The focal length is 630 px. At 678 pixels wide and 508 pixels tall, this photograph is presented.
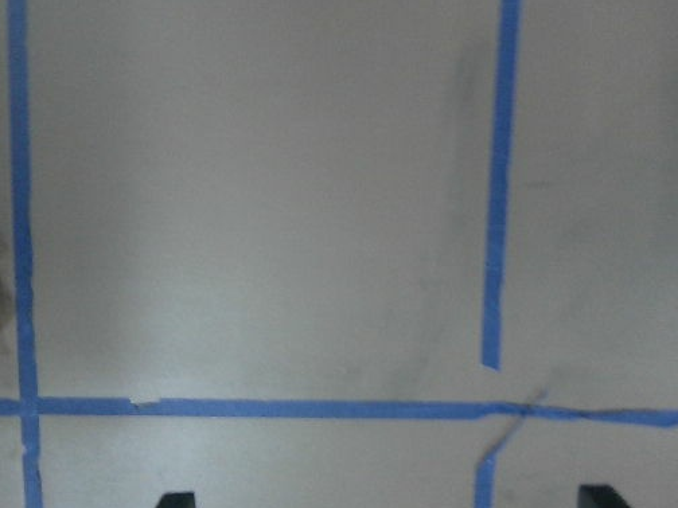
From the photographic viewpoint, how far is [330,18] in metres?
0.312

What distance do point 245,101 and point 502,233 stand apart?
0.146m

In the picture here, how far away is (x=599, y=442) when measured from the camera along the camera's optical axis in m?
0.328

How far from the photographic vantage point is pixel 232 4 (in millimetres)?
312

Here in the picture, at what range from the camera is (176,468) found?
33.2 cm

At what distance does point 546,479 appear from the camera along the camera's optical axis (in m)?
0.330

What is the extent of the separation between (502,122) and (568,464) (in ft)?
0.600

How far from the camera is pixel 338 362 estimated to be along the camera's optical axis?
32.6 centimetres

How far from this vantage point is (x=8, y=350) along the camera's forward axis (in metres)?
0.328

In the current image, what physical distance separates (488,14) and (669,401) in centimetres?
22.0

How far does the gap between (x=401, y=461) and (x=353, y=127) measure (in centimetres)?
17.7

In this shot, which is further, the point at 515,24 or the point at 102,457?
the point at 102,457

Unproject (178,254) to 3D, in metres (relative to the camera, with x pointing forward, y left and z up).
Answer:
(0.322, 0.083, 0.000)

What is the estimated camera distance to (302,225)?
320 millimetres

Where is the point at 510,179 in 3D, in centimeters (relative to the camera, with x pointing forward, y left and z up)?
(31.7, -8.6, 3.8)

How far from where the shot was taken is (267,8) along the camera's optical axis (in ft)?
1.023

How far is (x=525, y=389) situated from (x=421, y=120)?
0.149 m

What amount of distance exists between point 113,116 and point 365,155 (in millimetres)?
128

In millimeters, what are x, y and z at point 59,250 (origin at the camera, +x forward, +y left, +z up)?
(323, 145, 2)
